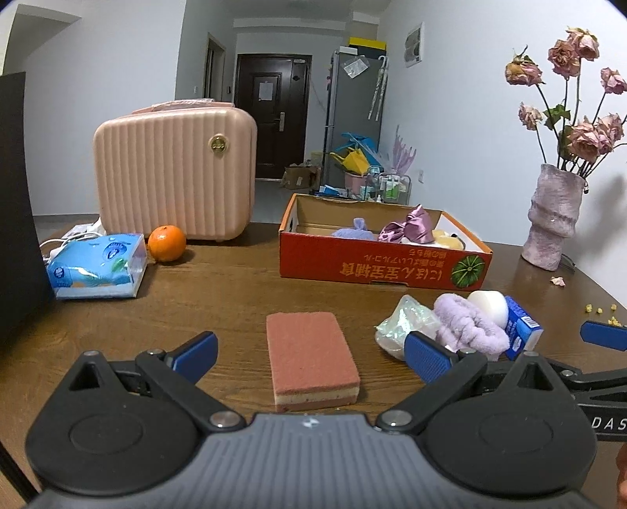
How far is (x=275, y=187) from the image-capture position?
4.199 metres

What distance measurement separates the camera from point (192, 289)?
0.372m

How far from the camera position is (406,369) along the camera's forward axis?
10.78 inches

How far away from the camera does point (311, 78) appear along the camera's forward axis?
13.046 ft

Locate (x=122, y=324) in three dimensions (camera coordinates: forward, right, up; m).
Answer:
(0.288, -0.223, -0.074)

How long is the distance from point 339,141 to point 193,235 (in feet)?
8.675

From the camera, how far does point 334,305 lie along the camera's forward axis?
368mm

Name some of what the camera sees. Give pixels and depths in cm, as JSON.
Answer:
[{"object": "vase", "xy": [553, 219], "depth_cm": 48.4}, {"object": "pink case", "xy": [173, 180], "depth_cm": 43.7}, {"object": "tissue pack", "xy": [98, 266], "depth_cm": 30.6}, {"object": "brown wooden desk", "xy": [220, 298], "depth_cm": 36.1}, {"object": "red cardboard box", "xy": [376, 270], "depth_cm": 41.1}, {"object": "sponge", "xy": [310, 362], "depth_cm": 23.6}]

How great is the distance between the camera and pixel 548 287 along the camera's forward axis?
1.503 ft

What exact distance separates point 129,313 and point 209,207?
22.7cm

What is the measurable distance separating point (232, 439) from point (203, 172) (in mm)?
455

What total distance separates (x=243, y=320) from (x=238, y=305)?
31 millimetres

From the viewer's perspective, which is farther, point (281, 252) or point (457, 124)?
point (457, 124)

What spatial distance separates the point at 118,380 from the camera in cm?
6.9

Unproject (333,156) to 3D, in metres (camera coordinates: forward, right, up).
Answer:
(2.700, 0.210, 1.023)

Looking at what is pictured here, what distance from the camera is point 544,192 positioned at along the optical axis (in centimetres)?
49.4

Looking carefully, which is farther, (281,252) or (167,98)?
(167,98)

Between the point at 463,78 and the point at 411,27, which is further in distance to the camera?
the point at 411,27
